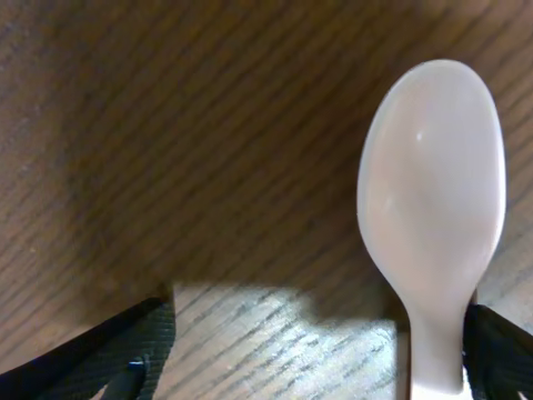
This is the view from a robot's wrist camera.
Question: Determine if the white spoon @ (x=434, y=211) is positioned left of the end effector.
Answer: no

